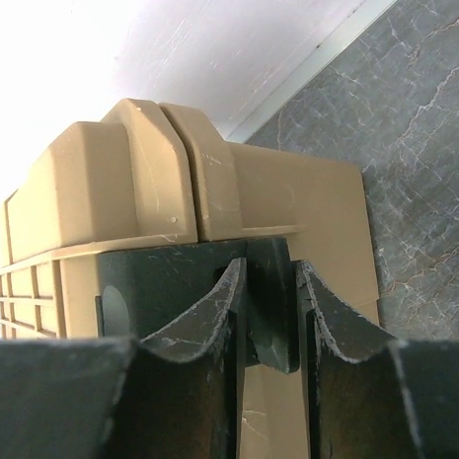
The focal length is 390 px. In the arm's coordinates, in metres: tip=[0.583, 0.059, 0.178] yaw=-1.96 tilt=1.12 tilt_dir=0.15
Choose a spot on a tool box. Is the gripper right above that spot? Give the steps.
Tool box: pixel (112, 193)
Spot straight below the gripper: (272, 269)
Gap right in the image ≈ -0.057 m
Gap up in the image ≈ 0.031 m
Image right, in the arm's axes = (cos(yaw), sin(yaw)) = (cos(-1.96), sin(-1.96)) = (-0.379, -0.925)
Image up, in the arm's axes = (-sin(yaw), cos(yaw)) = (0.925, -0.379)
Move = gap right × image right + gap up × image up = -0.057 × (-0.379, -0.925) + 0.031 × (0.925, -0.379) = (0.050, 0.041) m
Target = tip + move = (0.583, 0.059) + (0.050, 0.041) = (0.633, 0.100) m
Distance to move = √(0.050² + 0.041²) = 0.065 m
Lined up (within 0.02 m)? 0.065 ≥ 0.02, so no
